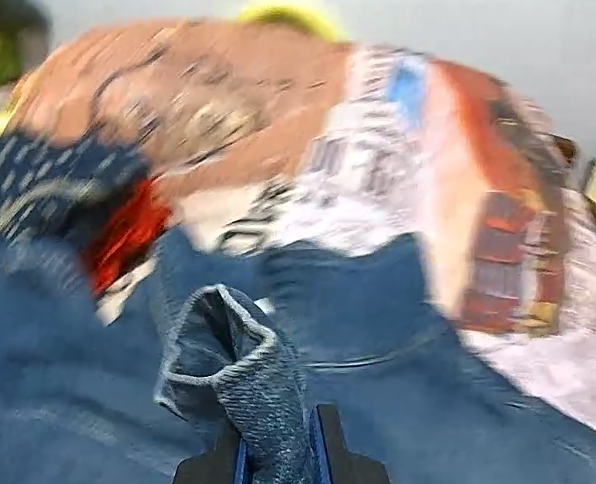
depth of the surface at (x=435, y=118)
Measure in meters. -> 0.548 m
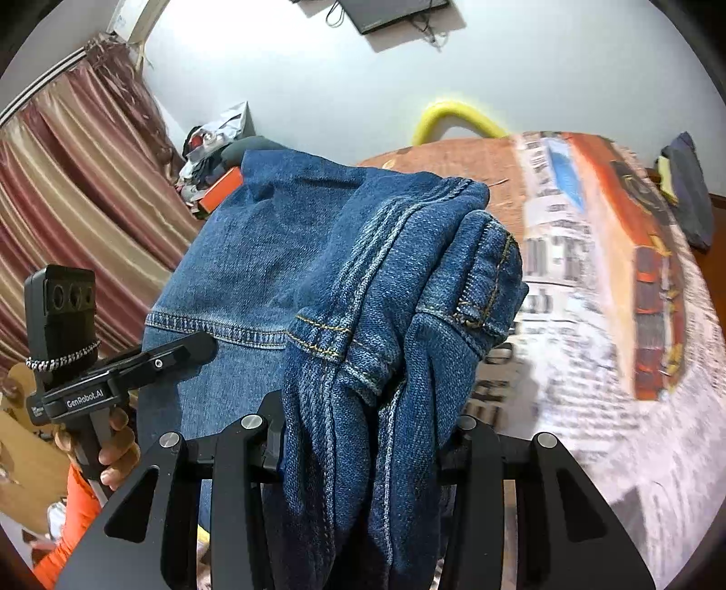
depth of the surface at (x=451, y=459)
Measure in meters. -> 0.060 m
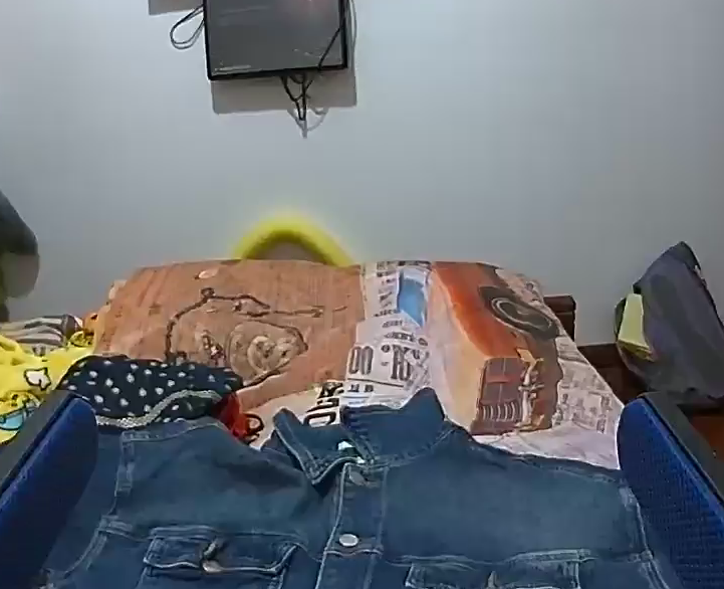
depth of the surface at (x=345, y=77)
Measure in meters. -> 1.635 m
